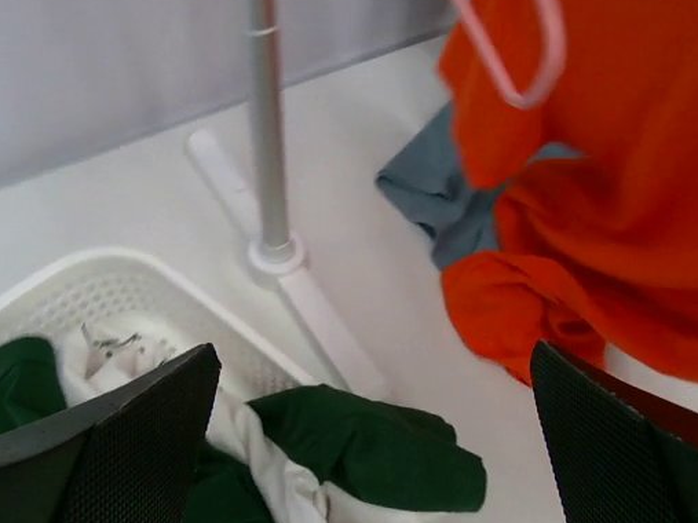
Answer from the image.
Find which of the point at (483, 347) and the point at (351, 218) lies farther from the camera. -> the point at (351, 218)
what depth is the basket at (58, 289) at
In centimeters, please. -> 44.4 cm
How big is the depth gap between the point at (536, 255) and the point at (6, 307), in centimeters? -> 8.6 cm
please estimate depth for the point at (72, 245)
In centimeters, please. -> 55.2 cm
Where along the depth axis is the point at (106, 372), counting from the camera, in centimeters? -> 39.7 cm
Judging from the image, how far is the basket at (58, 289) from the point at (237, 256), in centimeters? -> 16.0 cm
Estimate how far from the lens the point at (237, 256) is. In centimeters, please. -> 54.1 cm
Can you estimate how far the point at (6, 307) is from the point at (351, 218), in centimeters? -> 31.2 cm
